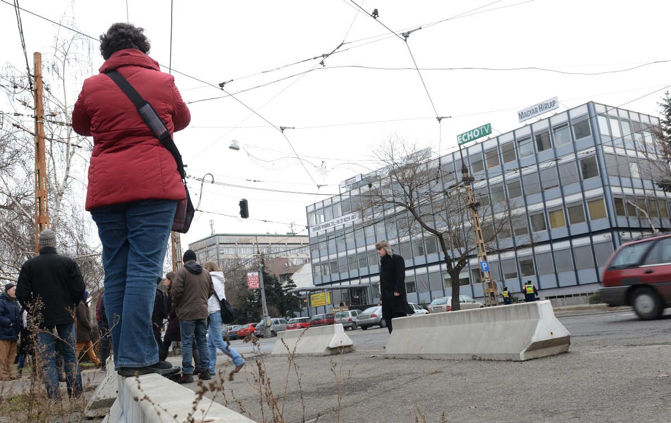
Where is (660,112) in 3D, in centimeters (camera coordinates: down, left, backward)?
(-677, -2225, -3875)

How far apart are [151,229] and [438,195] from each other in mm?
35157

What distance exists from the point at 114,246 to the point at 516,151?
1967 inches

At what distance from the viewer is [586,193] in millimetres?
45312

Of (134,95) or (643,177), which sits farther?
(643,177)

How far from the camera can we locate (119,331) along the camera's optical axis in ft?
10.7

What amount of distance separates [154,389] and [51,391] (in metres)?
3.16

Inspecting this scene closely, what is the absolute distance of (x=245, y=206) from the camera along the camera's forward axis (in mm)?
26281

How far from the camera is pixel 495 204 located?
160 feet

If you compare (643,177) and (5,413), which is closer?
(5,413)

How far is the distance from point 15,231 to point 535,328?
846 inches

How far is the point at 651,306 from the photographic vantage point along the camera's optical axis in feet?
36.8

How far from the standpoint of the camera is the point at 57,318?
18.3 ft

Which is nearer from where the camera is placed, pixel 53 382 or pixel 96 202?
pixel 96 202

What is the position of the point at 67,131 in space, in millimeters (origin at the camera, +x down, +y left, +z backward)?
(-3207, 10717, -22594)

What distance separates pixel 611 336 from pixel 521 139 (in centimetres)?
4359

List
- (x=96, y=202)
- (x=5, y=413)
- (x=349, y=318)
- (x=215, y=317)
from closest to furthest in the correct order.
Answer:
(x=96, y=202) → (x=5, y=413) → (x=215, y=317) → (x=349, y=318)

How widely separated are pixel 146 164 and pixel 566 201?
47.8 m

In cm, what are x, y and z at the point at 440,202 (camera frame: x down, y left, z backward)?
(-64, -735, -3941)

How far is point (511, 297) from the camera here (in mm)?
39938

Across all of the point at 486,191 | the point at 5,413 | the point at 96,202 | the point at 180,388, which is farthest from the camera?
the point at 486,191

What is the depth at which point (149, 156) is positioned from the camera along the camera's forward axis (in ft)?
10.7

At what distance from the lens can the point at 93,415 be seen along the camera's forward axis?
4.27 meters
